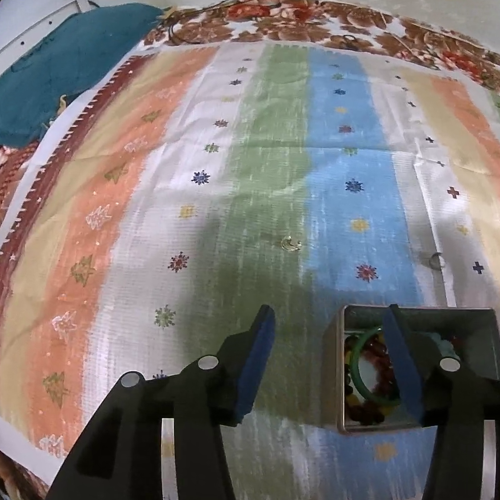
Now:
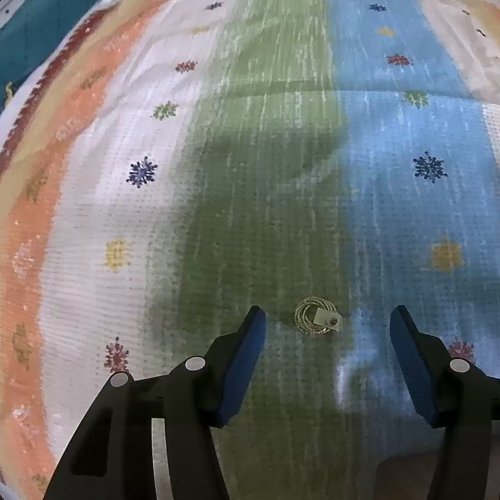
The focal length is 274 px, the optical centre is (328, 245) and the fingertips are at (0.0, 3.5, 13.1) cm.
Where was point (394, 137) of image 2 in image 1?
[335, 171]
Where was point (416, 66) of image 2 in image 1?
[356, 132]
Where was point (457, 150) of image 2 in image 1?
[371, 177]
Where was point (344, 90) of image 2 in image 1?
[311, 147]
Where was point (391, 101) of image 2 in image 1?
[336, 153]
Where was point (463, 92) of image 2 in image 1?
[382, 146]
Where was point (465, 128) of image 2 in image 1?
[379, 166]
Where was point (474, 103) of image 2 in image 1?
[387, 152]
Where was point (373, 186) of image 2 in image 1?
[322, 194]
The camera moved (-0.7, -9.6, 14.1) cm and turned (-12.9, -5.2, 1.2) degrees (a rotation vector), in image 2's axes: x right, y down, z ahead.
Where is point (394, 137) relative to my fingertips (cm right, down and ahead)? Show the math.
Match in image 1: (335, 171)
Lens distortion: too large to triangulate
Estimated depth: about 16.6 cm
Right of the camera: about 4.3 cm
Down from the camera: about -7.1 cm
From the fingertips = (right, down, depth) - fingertips = (4.3, -7.1, 16.6) - (0.0, 3.5, 13.1) = (4.3, -10.6, 3.5) cm
If I closed now, would that point be between the fingertips? no
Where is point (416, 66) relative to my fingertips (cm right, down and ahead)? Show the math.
Match in image 1: (356, 132)
Lens distortion: too large to triangulate
Estimated depth: about 19.2 cm
Right of the camera: about 7.7 cm
Down from the camera: about -15.6 cm
From the fingertips = (right, down, depth) - fingertips = (7.7, -15.6, 19.2) - (0.0, 3.5, 13.1) = (7.7, -19.1, 6.1) cm
If I closed now, would that point be between the fingertips? no
